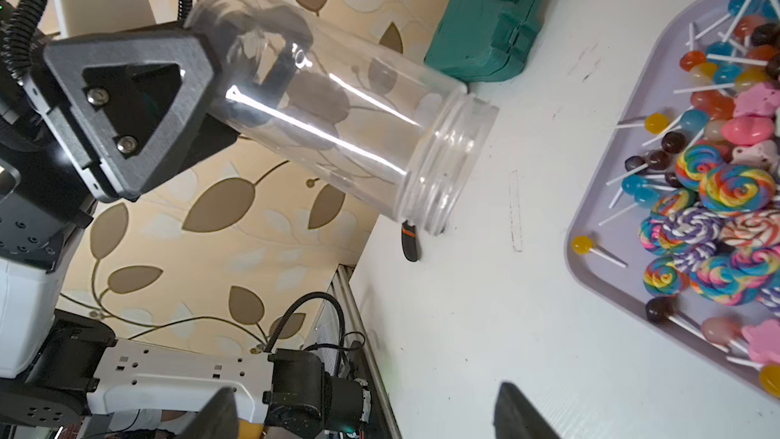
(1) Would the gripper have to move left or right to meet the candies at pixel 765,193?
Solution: right
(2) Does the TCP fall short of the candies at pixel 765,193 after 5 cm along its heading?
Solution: Yep
